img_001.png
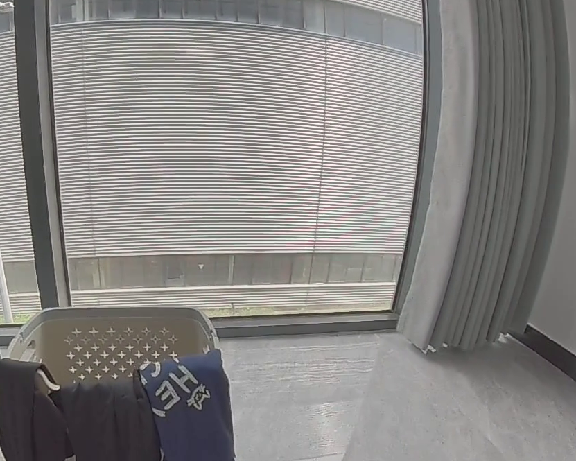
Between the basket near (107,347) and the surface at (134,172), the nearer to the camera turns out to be the basket near (107,347).
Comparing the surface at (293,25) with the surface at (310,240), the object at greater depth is the surface at (310,240).
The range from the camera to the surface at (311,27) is 134 centimetres.
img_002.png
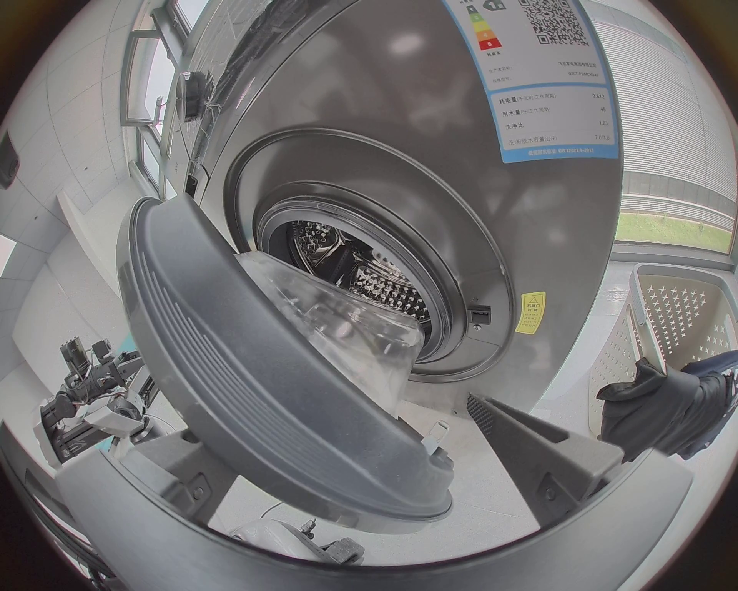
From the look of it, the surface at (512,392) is 24 centimetres from the camera.
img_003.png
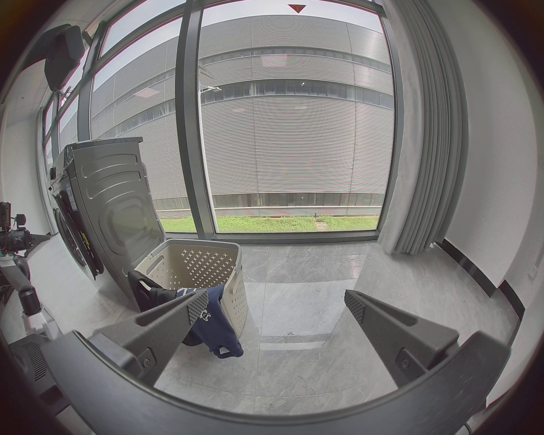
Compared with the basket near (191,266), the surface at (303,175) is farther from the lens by 38 centimetres.
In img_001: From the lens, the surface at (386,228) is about 164 centimetres away.
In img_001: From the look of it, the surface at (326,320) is 155 centimetres from the camera.
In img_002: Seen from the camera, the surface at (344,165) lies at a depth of 13 centimetres.
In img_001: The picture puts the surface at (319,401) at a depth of 104 centimetres.
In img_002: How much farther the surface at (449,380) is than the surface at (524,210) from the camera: 22 centimetres.
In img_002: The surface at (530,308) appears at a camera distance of 13 centimetres.
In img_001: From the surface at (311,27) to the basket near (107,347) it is 129 centimetres.
